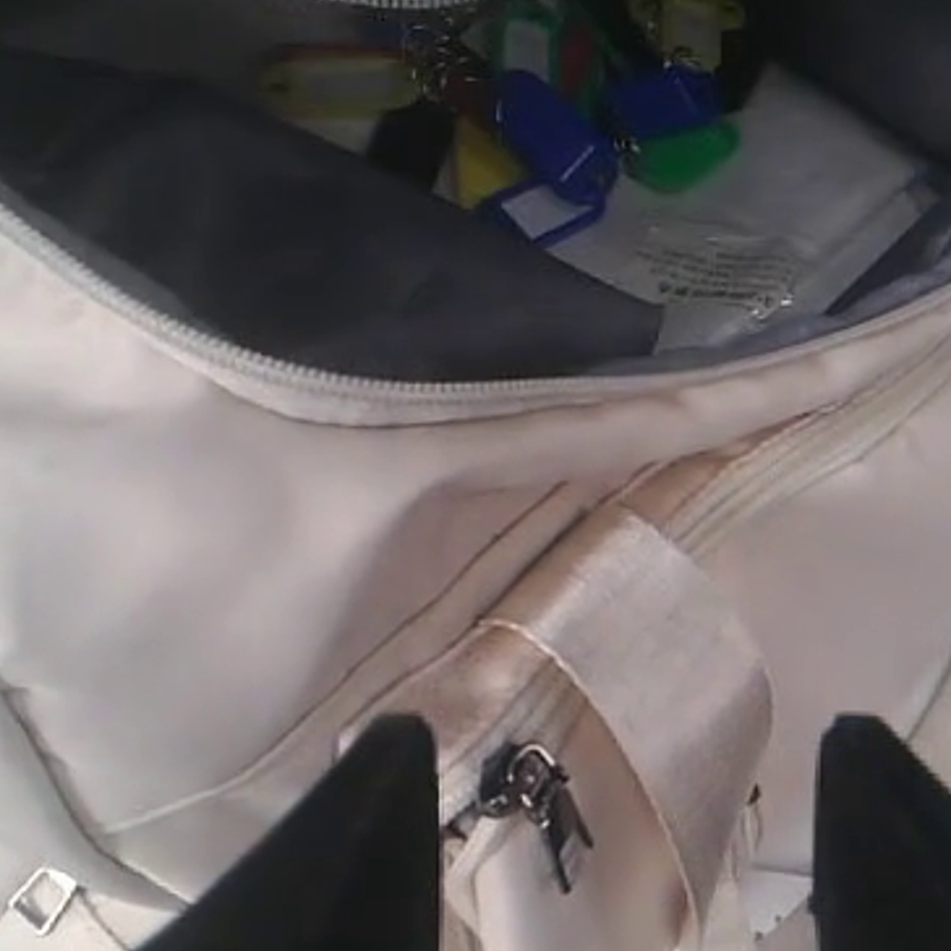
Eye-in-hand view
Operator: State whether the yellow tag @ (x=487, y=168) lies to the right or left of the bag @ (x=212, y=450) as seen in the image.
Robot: Right.
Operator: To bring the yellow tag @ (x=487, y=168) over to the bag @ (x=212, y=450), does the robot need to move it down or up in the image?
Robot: Down.
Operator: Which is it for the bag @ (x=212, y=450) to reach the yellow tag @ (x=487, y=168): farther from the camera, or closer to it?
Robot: Farther.
